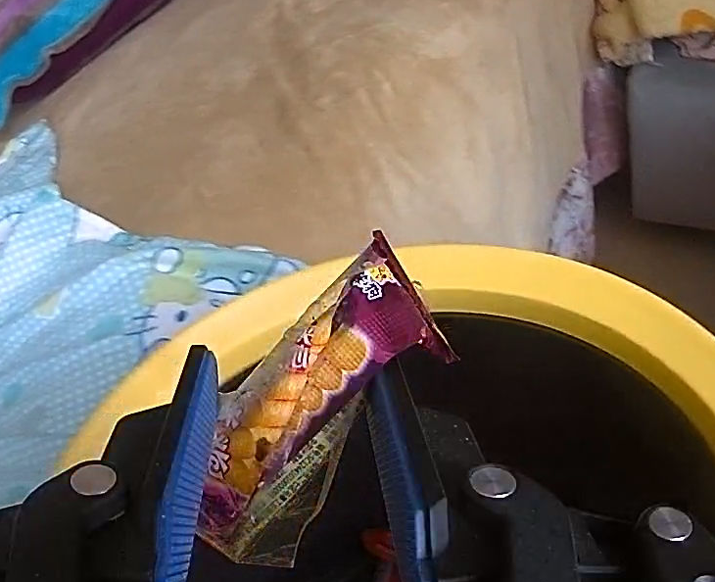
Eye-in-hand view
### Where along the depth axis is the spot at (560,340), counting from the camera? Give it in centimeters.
The depth is 22 centimeters.

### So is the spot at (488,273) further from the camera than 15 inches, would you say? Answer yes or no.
no

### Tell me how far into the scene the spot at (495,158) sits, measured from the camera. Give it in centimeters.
It's roughly 46 centimeters from the lens.

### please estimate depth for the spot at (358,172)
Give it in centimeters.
Approximately 38 centimeters.

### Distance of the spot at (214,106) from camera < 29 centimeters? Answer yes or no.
no

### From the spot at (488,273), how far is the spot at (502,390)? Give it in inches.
Around 2 inches.

